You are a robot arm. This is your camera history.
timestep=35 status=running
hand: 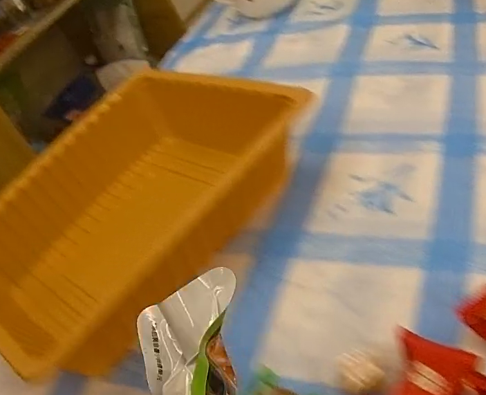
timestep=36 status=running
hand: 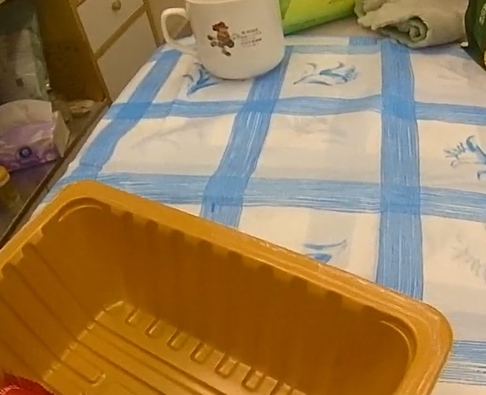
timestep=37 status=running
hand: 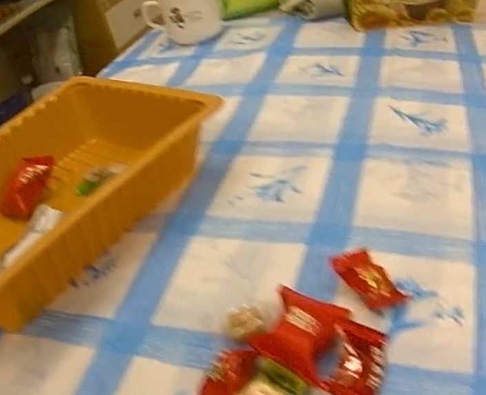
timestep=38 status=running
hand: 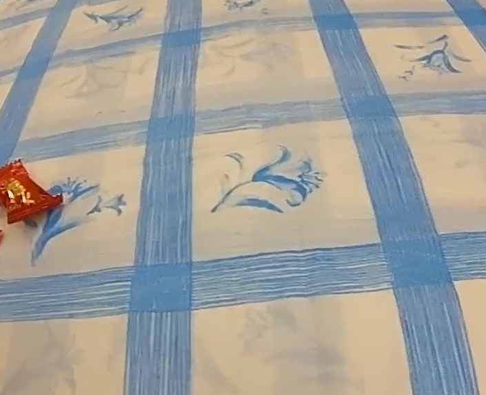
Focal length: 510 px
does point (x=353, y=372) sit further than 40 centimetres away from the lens no
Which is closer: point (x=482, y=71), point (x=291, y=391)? point (x=291, y=391)
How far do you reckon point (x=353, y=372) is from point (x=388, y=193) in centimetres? 9.7 centimetres
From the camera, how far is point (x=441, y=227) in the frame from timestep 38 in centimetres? 23.4 centimetres
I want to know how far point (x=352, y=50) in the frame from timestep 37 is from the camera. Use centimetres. 61.5 centimetres
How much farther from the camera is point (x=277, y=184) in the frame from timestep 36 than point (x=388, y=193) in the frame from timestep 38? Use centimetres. 9.9 centimetres
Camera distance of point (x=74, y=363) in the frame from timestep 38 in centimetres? 20.6 centimetres
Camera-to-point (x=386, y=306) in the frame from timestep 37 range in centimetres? 30.2 centimetres
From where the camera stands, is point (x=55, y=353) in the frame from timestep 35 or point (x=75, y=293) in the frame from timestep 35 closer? point (x=55, y=353) in the frame from timestep 35
